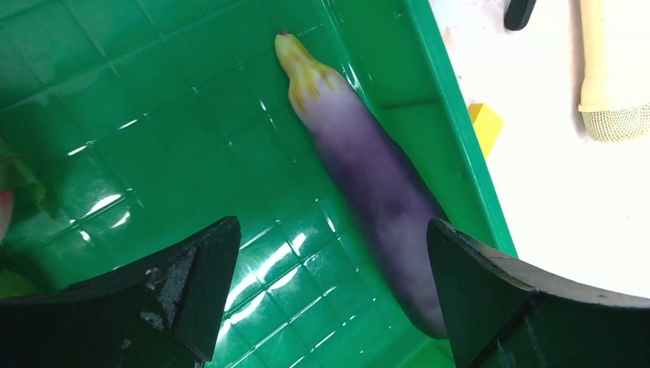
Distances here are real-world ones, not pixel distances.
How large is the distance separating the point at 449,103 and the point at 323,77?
6.0 cm

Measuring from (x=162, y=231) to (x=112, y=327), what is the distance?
0.355 ft

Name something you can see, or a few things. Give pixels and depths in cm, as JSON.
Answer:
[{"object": "eggplant", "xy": [375, 184], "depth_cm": 16.6}, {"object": "green tray", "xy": [115, 92], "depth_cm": 14.8}]

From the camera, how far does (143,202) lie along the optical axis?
6.28 inches

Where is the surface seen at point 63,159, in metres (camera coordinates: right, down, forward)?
(-0.118, -0.011, 0.145)

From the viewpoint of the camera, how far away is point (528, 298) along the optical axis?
0.071 meters

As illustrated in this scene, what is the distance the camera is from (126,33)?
14.7 cm

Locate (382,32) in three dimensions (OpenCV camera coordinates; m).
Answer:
(0.024, -0.071, 0.154)

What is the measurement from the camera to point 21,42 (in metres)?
0.134

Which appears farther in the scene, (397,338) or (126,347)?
(397,338)

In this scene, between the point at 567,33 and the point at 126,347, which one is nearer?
the point at 126,347

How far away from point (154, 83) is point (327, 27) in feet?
0.307

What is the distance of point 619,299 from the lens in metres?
0.062

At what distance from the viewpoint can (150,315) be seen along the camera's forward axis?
3.07 inches

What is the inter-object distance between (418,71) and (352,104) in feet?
0.111

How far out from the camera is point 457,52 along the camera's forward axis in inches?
8.74

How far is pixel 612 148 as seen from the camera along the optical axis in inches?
12.15

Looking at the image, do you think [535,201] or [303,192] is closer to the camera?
[303,192]
